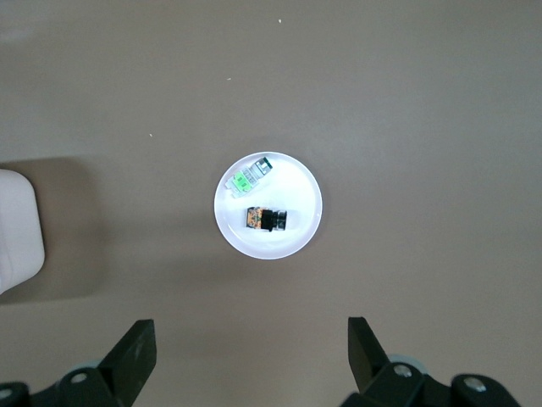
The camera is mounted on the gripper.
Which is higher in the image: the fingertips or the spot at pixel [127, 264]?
the spot at pixel [127, 264]
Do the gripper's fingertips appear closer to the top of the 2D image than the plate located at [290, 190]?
no
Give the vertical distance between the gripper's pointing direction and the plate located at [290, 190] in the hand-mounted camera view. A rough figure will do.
4cm up
